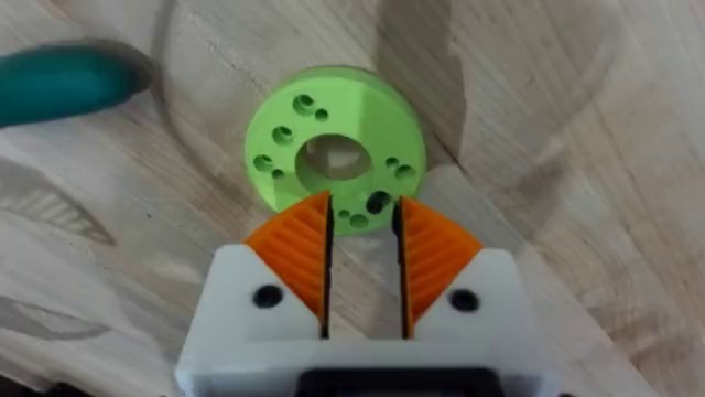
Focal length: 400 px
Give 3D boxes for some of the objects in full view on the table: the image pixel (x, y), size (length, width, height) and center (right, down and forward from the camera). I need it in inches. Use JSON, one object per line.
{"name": "green plastic disc", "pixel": [346, 105], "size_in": [3.2, 3.2, 0.8], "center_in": [-0.3, -1.0, 7.8]}

